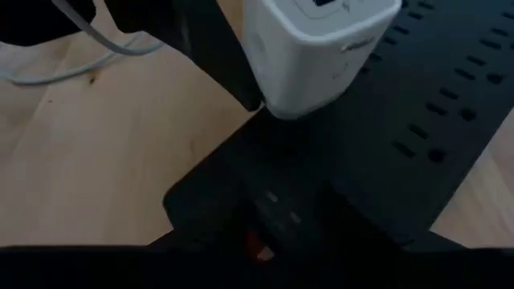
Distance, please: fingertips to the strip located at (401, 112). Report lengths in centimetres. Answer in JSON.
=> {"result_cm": 6.8}
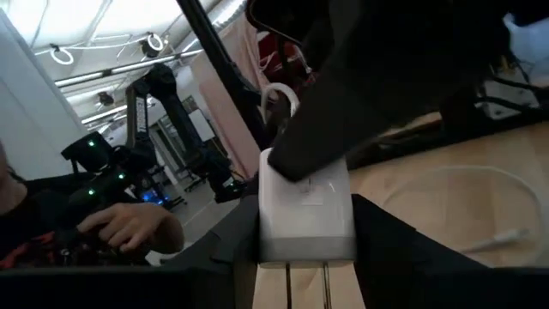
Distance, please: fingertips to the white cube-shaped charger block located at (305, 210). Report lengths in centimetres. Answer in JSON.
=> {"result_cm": 2.1}
